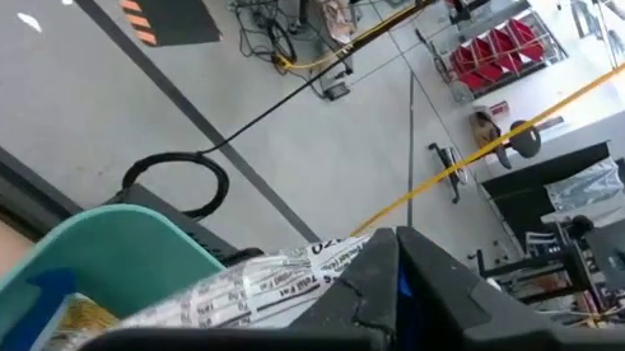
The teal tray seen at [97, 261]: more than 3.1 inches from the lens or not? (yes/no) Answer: yes
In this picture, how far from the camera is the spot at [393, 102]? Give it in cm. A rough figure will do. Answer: The depth is 370 centimetres.
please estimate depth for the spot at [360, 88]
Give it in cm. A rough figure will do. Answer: 317 centimetres, roughly.
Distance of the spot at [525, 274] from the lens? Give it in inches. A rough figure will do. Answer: Estimated at 149 inches.
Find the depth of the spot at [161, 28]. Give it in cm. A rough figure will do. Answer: The depth is 163 centimetres.
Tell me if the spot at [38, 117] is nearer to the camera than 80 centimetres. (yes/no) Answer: no
